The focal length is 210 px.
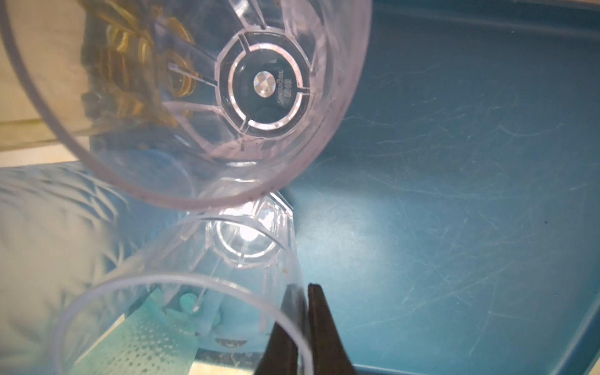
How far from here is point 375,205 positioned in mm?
149

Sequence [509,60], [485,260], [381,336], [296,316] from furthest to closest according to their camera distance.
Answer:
[381,336], [485,260], [509,60], [296,316]

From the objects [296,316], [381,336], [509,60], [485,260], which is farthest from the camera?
[381,336]

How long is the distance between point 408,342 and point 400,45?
210 millimetres

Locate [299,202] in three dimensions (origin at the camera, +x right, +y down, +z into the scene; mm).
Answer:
(0, 10, 152)

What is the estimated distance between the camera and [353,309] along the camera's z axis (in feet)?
0.569

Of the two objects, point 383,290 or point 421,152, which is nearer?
point 421,152

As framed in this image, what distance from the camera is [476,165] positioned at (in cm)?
13.8

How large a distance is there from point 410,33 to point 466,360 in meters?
0.242

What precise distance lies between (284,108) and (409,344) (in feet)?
0.670

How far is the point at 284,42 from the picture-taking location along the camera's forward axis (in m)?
0.127

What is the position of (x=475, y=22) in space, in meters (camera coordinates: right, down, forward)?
(0.100, -0.088, 0.118)

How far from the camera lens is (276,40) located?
0.416 feet

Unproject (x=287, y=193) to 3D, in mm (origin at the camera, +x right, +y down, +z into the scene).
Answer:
(-8, 4, 151)

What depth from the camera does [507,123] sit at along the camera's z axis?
0.130 metres

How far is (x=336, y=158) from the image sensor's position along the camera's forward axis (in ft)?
0.468

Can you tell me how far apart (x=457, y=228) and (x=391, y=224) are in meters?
0.047

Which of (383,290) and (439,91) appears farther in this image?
(383,290)

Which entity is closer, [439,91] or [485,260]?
[439,91]

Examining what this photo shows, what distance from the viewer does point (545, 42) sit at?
11.8 centimetres

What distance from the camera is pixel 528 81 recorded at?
0.124 m

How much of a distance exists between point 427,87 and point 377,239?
99 mm

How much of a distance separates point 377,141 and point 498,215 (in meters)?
0.099
